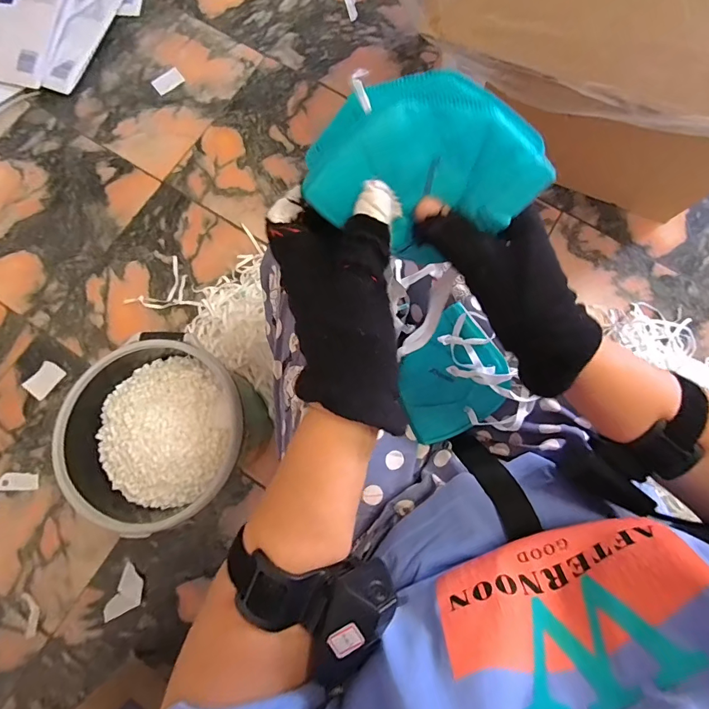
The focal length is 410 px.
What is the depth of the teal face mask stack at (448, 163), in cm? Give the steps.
Edge pixels: (343, 105), (506, 229)
Physical size ~ 12.4 cm
Apparent size = sqrt((506 - 343)**2 + (229 - 105)**2) = 205 px
Depth = focal length * physical size / apparent size = 410 * 12.4 / 205 = 24.8 cm
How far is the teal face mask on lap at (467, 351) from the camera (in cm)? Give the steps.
Edge pixels: (412, 431), (502, 353)
Physical size ~ 11.7 cm
Apparent size = sqrt((502 - 412)**2 + (431 - 353)**2) = 119 px
Depth = focal length * physical size / apparent size = 410 * 11.7 / 119 = 40.3 cm
